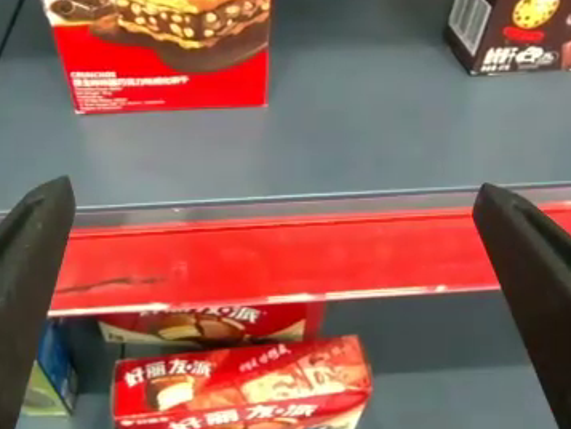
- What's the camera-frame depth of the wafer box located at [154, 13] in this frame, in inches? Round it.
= 9
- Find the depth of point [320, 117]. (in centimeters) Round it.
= 27
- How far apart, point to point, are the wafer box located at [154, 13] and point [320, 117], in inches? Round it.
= 4
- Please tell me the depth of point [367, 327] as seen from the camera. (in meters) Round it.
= 0.66
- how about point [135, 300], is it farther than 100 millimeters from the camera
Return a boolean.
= True
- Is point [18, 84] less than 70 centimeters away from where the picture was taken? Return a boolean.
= True
